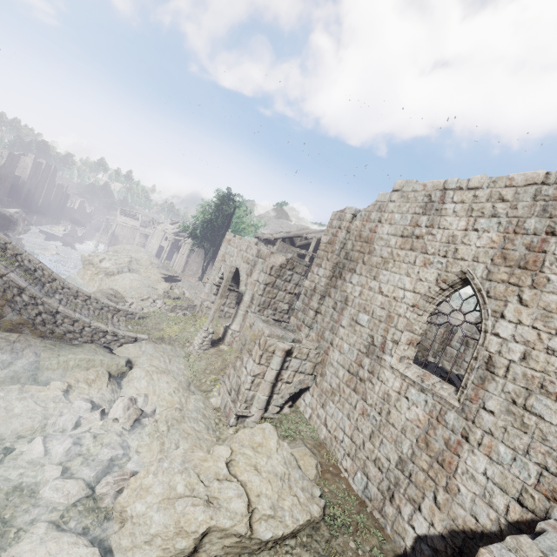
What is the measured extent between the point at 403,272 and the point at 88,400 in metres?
11.3

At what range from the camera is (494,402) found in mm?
6164

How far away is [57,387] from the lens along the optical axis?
947 cm

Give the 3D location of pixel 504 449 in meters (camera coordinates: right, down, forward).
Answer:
(4.69, 3.55, 5.79)

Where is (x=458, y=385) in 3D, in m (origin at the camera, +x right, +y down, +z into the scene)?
(7.16, 4.25, 11.10)

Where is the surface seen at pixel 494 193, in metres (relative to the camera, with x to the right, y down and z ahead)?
(5.79, -2.27, 7.46)

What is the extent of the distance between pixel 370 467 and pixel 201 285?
26.3 metres

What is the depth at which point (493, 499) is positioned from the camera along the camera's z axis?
5695 millimetres

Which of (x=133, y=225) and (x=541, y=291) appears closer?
(x=541, y=291)

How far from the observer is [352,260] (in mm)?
11062

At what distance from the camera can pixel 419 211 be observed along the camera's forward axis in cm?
924

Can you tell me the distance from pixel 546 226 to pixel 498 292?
1751 mm

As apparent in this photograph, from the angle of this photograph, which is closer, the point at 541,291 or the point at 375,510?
the point at 541,291

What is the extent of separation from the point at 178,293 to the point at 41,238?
32552 mm

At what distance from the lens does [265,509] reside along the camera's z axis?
5.82 m

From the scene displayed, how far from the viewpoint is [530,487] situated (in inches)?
209

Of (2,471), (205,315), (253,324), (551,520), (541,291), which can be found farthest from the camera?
(205,315)

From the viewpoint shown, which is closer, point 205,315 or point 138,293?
point 205,315

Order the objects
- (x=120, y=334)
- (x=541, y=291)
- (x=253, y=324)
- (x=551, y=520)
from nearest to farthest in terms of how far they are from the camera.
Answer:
(x=551, y=520)
(x=541, y=291)
(x=253, y=324)
(x=120, y=334)

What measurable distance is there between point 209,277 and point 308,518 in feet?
56.5

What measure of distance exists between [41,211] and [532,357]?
101 m

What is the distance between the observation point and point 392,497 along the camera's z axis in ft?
23.7

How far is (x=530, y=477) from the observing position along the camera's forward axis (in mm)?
5352
